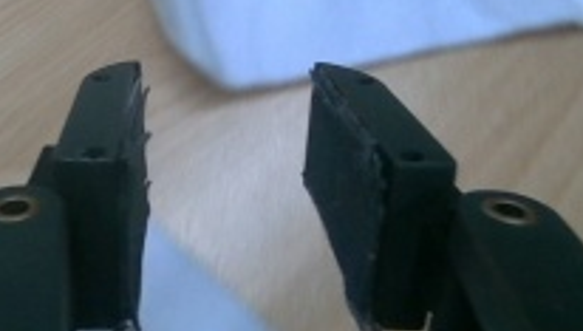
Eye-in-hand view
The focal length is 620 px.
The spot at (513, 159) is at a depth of 0.182m.
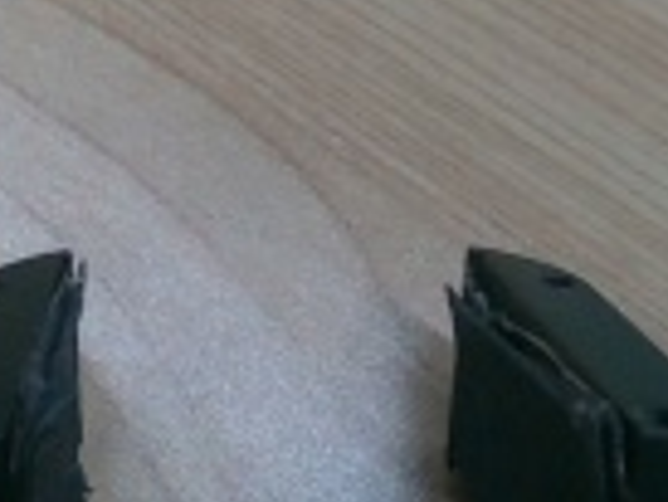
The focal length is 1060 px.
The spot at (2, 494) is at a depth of 0.066m.
